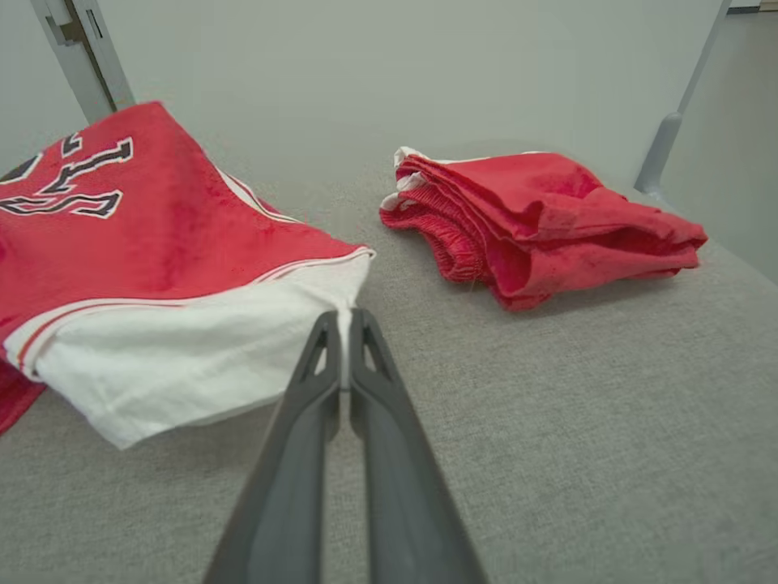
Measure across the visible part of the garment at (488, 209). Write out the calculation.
Physical span ~ 16.3 cm
Endpoints: (395, 163), (626, 277)
Span in pixels = sqrt((626 - 395)**2 + (277 - 163)**2) = 258 px
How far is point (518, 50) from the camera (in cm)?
63.2
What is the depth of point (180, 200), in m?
0.214
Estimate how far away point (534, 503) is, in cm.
16.0
